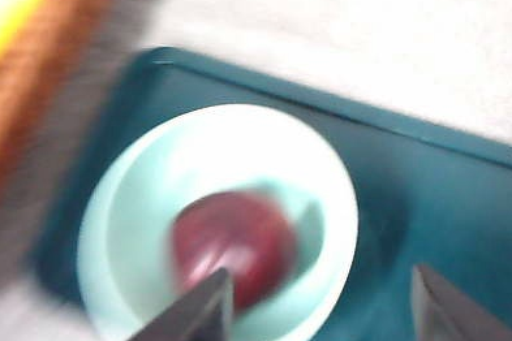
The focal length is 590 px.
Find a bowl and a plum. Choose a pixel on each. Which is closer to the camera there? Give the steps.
Bowl: at (127, 225), depth ≈ 27.9 cm
Plum: at (233, 244), depth ≈ 25.2 cm
Depths: 25.2 < 27.9
Closer to the camera: plum
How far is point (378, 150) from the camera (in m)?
0.320
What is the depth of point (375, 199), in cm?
31.2
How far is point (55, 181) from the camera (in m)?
0.348
